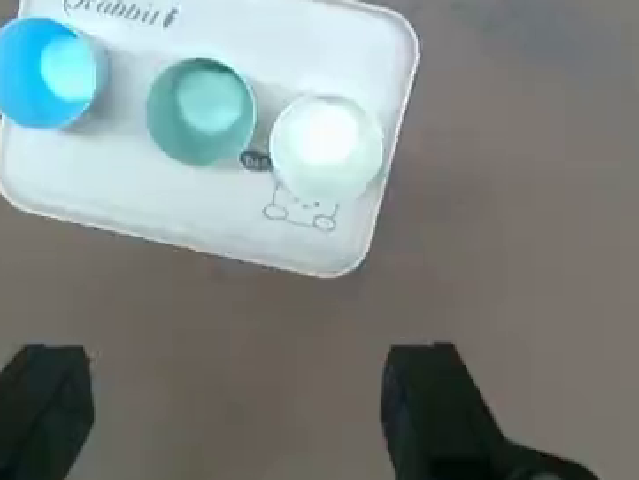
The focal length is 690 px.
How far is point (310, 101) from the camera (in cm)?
53.9
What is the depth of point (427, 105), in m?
0.547
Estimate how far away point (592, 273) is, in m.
0.573
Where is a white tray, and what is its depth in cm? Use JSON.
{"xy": [294, 41], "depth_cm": 53.5}
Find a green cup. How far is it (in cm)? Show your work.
Pixel: (200, 103)
Edges: (147, 112), (255, 112)
Apparent size = 255 - 147 = 108 px
Physical size ≈ 8.2 cm
Distance = focal length × physical size / apparent size = 690 × 8.2 / 108 = 52.4 cm
